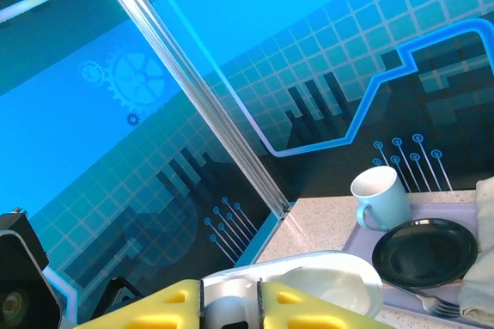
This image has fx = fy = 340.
Operator: For someone facing the camera, would it be right to tell them the pale blue mug is on their left compared to the white earbud seen at (228,325)?
Robot: yes
Operator: I want a half-size crop that excludes the part of the lavender tray seen at (362,241). Which half do I discard, left or right?
Robot: right
Operator: Suppose a lens blur is added that grows stronger with distance from the camera. Which of the pale blue mug or the white earbud seen at (228,325) would be more blurred?
Robot: the pale blue mug
Operator: Does dragging the open white charging case seen at (330,285) rightward take it away from the middle of the image?
Robot: yes
